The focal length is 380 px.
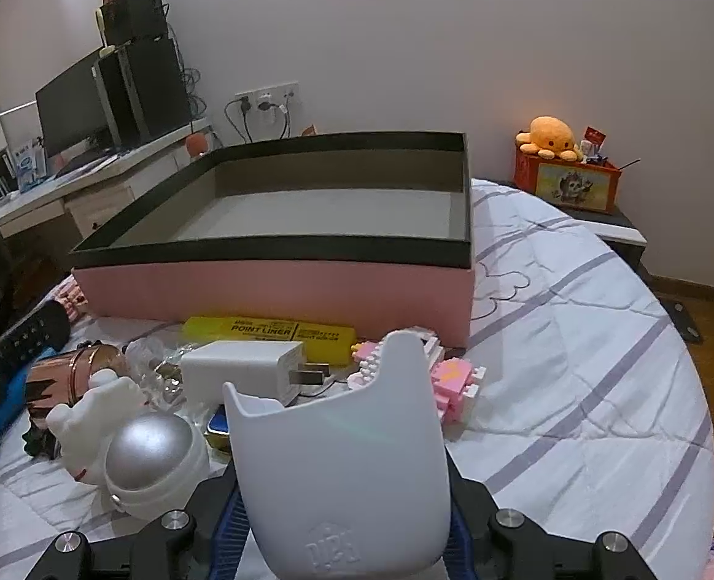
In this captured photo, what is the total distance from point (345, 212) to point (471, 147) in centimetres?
104.6

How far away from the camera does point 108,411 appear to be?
120 mm

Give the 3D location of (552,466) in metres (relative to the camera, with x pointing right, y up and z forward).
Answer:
(0.077, -0.065, 0.121)

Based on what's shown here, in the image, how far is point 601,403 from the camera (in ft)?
0.46

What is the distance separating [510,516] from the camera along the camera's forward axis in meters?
0.07

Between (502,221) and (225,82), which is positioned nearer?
(502,221)

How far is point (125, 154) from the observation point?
92.2 centimetres

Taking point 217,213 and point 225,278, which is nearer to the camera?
point 225,278

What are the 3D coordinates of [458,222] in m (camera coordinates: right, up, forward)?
(0.079, 0.055, 0.289)

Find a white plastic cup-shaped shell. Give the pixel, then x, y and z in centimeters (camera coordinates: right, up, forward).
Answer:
(341,461), at (-0.3, -3.7, 7.7)

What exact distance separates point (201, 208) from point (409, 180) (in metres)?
0.22

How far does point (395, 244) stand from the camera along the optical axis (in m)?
0.16

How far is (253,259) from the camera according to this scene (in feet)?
0.60

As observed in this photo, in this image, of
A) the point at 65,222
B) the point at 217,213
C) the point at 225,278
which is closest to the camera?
the point at 225,278

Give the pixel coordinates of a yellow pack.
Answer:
(267,332)

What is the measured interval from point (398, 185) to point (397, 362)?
30.4cm

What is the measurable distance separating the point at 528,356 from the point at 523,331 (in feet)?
0.06

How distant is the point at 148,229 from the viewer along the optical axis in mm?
304

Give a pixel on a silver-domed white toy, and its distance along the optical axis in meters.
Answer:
(150, 461), 0.109 meters

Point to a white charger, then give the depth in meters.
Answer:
(242, 366), 0.145 meters

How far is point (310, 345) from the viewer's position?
182 mm
